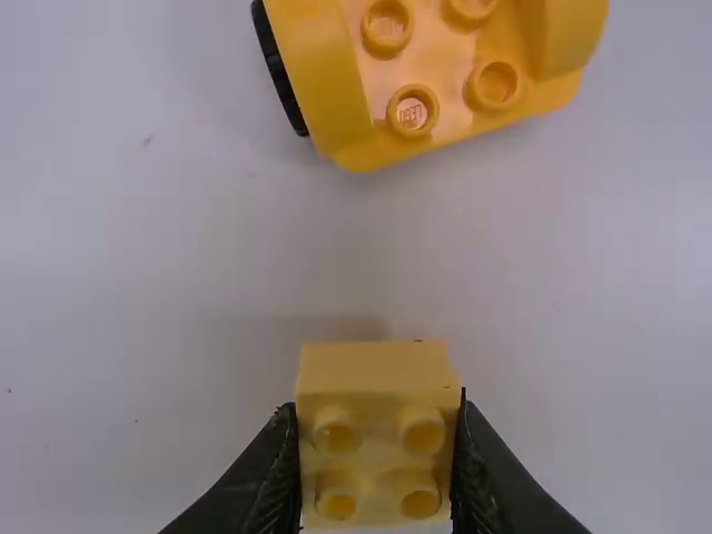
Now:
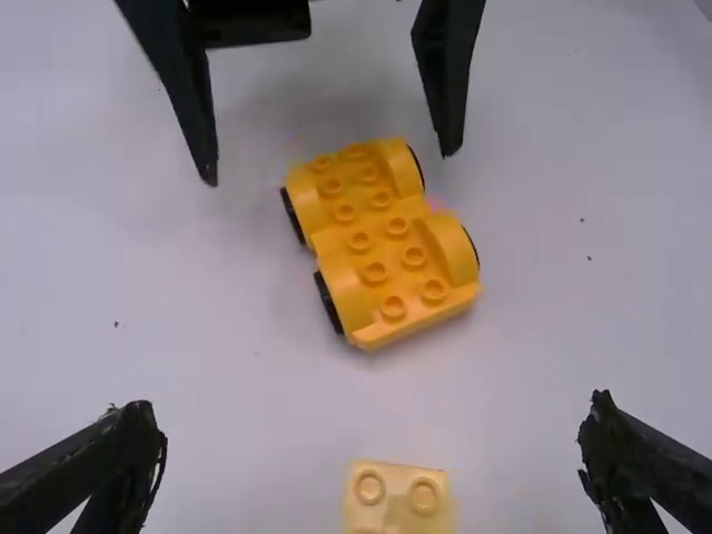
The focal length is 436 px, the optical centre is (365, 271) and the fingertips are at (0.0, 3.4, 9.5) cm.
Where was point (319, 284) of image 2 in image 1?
[261, 30]
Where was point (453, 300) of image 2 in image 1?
[527, 108]
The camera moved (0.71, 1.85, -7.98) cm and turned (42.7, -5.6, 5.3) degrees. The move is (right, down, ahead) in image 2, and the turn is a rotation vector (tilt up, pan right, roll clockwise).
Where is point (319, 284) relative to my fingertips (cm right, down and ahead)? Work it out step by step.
Same point in image 1: (261, 30)
Lens distortion: small
Without the rotation = (261, 30) rotated by (-42.7, 5.6, -5.3) degrees = (310, 386)
Shift in y = 386 - 284 = 102 px
Pixels from centre = 386 - 271 = 115 px
Depth = (focal length * move down - pixels from centre * move ahead) / shift = (436 * 1.85 - 115 * (-7.98)) / 102 = (806.6 - (-917.7)) / 102 = 1724.3 / 102 = 16.9 cm
Right of the camera = (x - centre x) * depth / focal length = (319 - 365) * 16.9 / 436 = -1.8 cm
Down from the camera = (y - centre y) * depth / focal length = (284 - 271) * 16.9 / 436 = 0.5 cm
Offset = (right, down, depth) - fingertips = (-1.8, 0.5, 16.9) - (0.0, 3.4, 9.5) = (-1.8, -2.9, 7.4) cm
Between the fingers? no
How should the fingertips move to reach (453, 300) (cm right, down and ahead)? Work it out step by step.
Same point in image 1: (527, 108)
Lens distortion: small
Without the rotation = (527, 108) rotated by (-42.7, 5.6, -5.3) degrees = (578, 431)
Shift in y = 431 - 300 = 131 px
Pixels from centre = 431 - 271 = 160 px
Depth = (focal length * move down - pixels from centre * move ahead) / shift = (436 * 1.85 - 160 * (-7.98)) / 131 = (806.6 - (-1276.8)) / 131 = 2083.4 / 131 = 15.9 cm
Right of the camera = (x - centre x) * depth / focal length = (453 - 365) * 15.9 / 436 = 3.2 cm
Down from the camera = (y - centre y) * depth / focal length = (300 - 271) * 15.9 / 436 = 1.1 cm
Offset = (right, down, depth) - fingertips = (3.2, 1.1, 15.9) - (0.0, 3.4, 9.5) = (3.2, -2.3, 6.4) cm
Between the fingers? no
